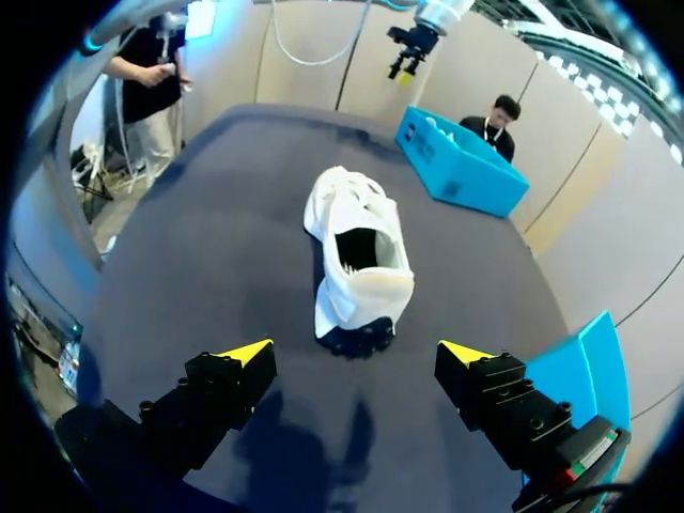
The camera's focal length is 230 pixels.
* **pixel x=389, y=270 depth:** 17.3 cm
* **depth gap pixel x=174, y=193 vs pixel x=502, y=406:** 25.8 cm
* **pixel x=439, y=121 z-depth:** 66.1 cm
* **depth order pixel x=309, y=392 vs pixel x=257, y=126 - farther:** pixel x=257, y=126
